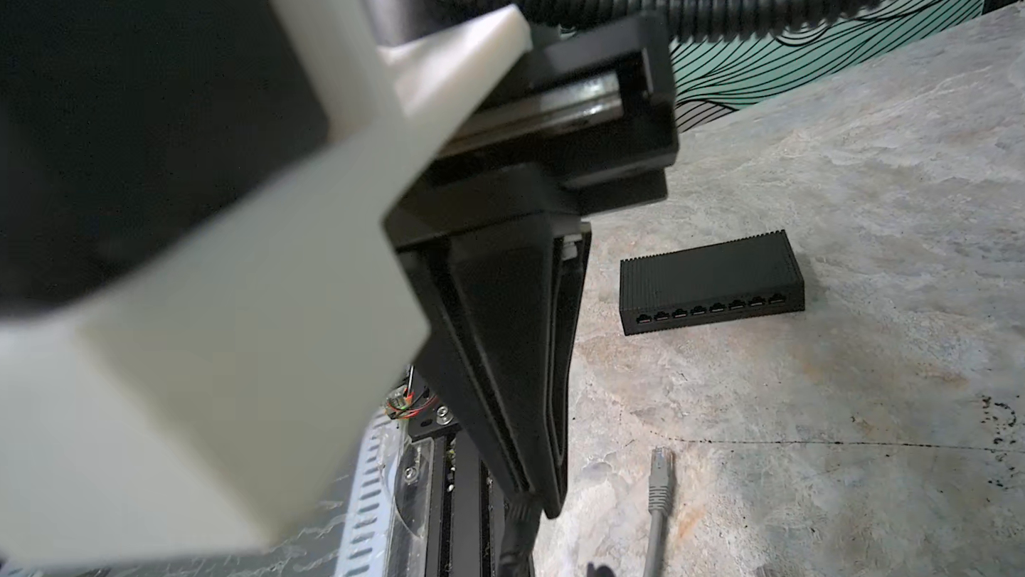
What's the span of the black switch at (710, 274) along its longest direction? 138 mm.
